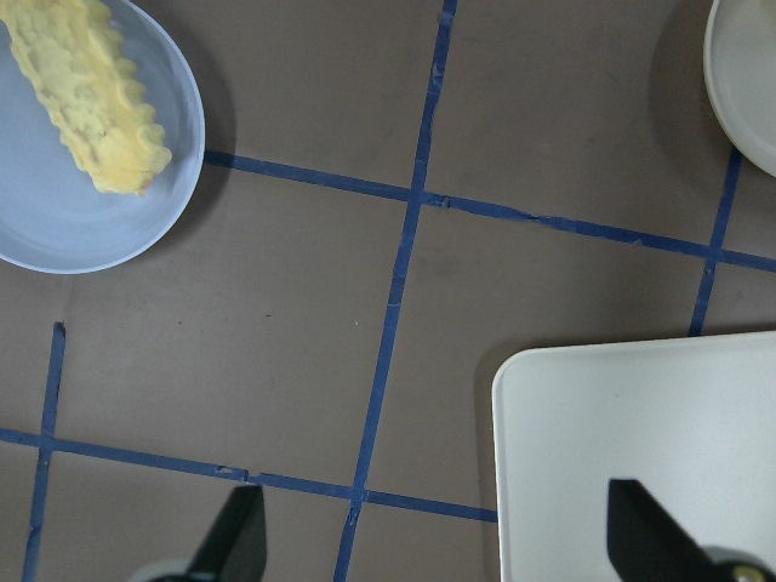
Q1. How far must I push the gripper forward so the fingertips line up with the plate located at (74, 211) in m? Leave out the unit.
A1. 0.27

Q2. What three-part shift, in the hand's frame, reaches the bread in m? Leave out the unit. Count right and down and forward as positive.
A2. (-0.20, -0.16, 0.22)

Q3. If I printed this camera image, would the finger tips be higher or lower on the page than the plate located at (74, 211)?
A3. lower

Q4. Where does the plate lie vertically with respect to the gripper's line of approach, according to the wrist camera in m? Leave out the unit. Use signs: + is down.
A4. -0.09

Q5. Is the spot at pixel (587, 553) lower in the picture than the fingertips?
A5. yes

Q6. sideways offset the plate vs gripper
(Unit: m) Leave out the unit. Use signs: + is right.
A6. -0.25

